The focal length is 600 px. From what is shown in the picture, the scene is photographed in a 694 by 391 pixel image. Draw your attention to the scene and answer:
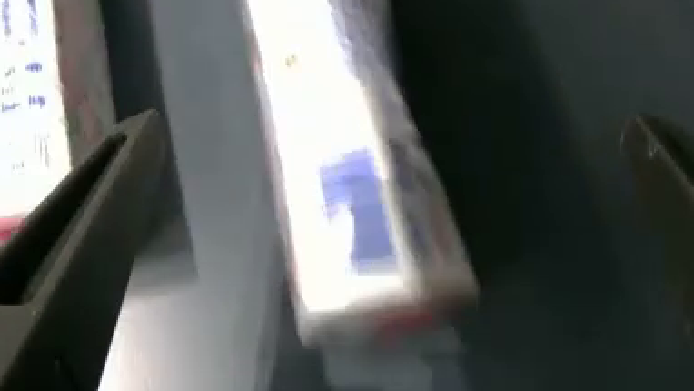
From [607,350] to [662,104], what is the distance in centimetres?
11.0

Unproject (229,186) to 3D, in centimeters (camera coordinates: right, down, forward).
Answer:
(-4.2, -0.3, 21.5)

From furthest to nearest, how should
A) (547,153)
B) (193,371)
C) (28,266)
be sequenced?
(547,153) → (193,371) → (28,266)

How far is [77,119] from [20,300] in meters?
0.09

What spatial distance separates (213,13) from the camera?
24.6cm

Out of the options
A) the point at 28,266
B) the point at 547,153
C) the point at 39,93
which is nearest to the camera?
the point at 28,266

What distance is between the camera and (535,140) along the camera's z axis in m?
0.24

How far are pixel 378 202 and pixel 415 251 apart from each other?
0.02 metres

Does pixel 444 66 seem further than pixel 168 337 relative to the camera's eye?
Yes

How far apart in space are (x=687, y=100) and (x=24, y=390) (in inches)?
10.48

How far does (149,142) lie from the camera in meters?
0.12

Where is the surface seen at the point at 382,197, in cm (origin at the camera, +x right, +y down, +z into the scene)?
(1.0, 0.0, 15.7)

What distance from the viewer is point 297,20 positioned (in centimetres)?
18.2

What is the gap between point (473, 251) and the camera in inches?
8.64

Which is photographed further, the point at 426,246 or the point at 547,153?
the point at 547,153

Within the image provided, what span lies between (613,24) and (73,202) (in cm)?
24.8

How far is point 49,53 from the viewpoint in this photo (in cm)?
15.9

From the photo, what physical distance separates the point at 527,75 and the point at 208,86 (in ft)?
0.44

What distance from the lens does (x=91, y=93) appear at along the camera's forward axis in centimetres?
18.9

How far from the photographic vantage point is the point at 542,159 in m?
0.24

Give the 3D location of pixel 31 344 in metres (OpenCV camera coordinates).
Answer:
(-0.039, 0.018, 0.075)

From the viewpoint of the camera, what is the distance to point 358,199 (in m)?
0.16
